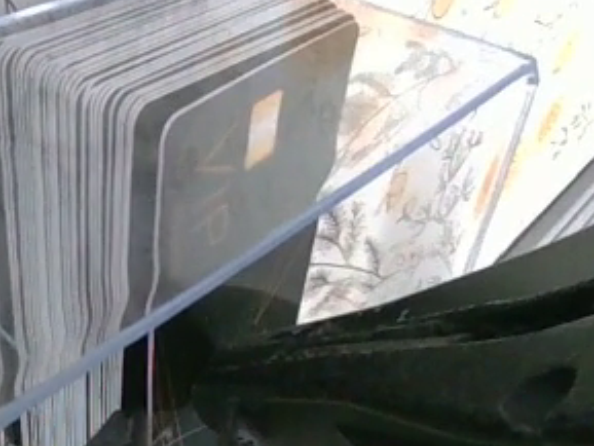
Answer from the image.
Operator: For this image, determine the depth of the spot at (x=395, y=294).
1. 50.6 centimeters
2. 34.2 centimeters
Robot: 2
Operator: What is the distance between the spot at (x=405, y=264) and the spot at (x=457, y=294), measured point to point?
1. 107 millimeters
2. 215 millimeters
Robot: 2
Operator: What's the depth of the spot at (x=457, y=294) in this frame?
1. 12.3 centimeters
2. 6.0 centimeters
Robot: 1
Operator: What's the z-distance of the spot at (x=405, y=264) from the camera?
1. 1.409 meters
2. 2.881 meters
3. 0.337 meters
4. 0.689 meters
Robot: 3
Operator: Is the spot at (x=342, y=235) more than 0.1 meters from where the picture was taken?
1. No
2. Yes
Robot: 2
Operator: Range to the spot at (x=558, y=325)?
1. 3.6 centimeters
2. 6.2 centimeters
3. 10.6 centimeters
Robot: 3
